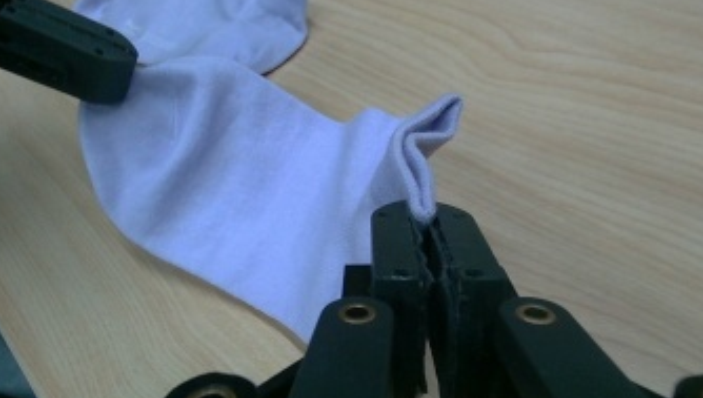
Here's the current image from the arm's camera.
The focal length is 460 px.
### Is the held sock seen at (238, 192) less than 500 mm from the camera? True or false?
true

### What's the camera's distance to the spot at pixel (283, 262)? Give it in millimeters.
around 177 mm

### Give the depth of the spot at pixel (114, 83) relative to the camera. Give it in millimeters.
around 178 mm

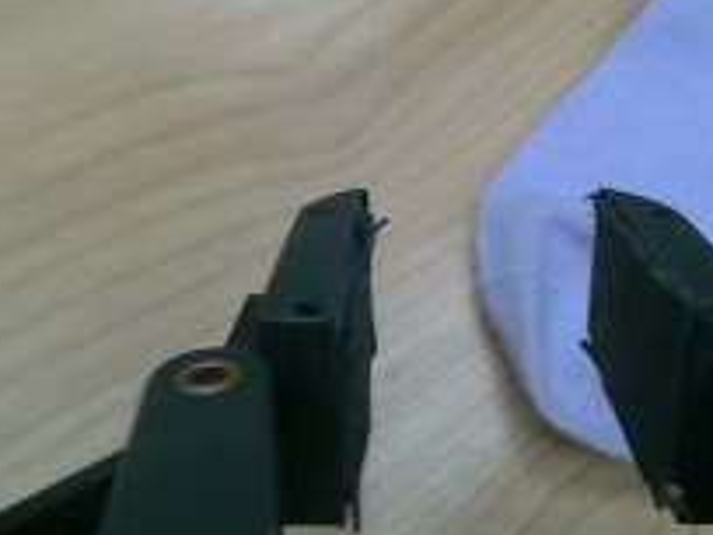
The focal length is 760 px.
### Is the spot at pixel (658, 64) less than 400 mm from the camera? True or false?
true

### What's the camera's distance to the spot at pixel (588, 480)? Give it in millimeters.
around 134 mm

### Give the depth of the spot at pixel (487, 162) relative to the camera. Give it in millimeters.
around 167 mm

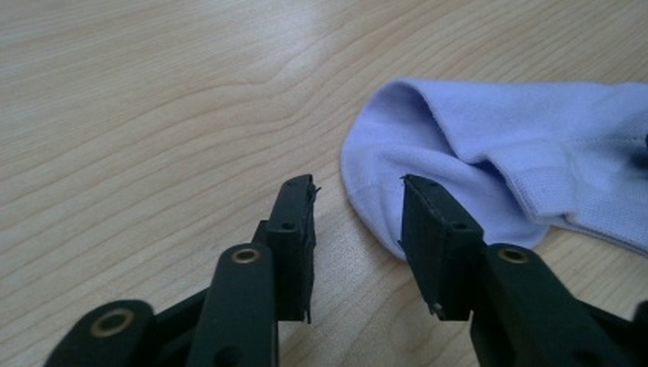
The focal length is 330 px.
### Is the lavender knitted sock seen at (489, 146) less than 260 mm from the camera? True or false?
true

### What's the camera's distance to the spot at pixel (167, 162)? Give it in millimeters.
around 132 mm

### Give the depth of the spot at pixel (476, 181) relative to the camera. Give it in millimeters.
around 124 mm

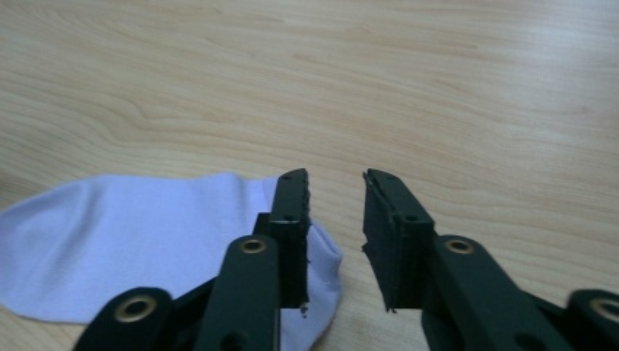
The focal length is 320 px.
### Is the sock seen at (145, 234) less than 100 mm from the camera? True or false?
false

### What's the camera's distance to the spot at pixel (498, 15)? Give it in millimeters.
around 291 mm

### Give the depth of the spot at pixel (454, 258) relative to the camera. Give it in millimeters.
around 64 mm

